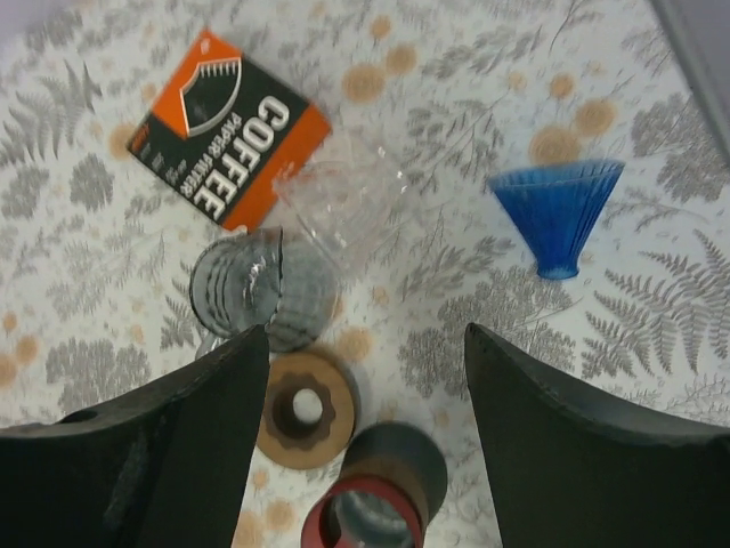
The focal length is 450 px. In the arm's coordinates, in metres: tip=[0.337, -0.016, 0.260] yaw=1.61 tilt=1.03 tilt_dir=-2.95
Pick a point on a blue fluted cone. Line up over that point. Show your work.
Blue fluted cone: at (553, 204)
Going straight down, the gripper lands at: (437, 338)
Offset right in the picture ≈ 0.092 m
Offset up in the picture ≈ 0.092 m
Picture right, in the arm's axes = (cos(yaw), sin(yaw)) = (cos(1.61), sin(1.61)) = (-0.039, 0.999)
Picture up, in the arm's axes = (-sin(yaw), cos(yaw)) = (-0.999, -0.039)
Move = offset right × picture right + offset up × picture up = 0.092 × (-0.039, 0.999) + 0.092 × (-0.999, -0.039) = (-0.095, 0.088) m
Goal = tip + move = (0.337, -0.016) + (-0.095, 0.088) = (0.242, 0.072) m
Distance to move = √((-0.095)² + 0.088²) = 0.129 m
Already lined up (within 0.02 m)? 0.129 ≥ 0.02, so no
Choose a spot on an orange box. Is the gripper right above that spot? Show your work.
Orange box: at (226, 130)
Going straight down, the gripper lands at: (437, 338)
Offset right in the picture ≈ -0.165 m
Offset up in the picture ≈ 0.176 m
Picture right, in the arm's axes = (cos(yaw), sin(yaw)) = (cos(1.61), sin(1.61)) = (-0.039, 0.999)
Picture up, in the arm's axes = (-sin(yaw), cos(yaw)) = (-0.999, -0.039)
Move = offset right × picture right + offset up × picture up = -0.165 × (-0.039, 0.999) + 0.176 × (-0.999, -0.039) = (-0.169, -0.172) m
Goal = tip + move = (0.337, -0.016) + (-0.169, -0.172) = (0.168, -0.188) m
Distance to move = √((-0.169)² + (-0.172)²) = 0.241 m
Lined up (within 0.02 m)? 0.241 ≥ 0.02, so no
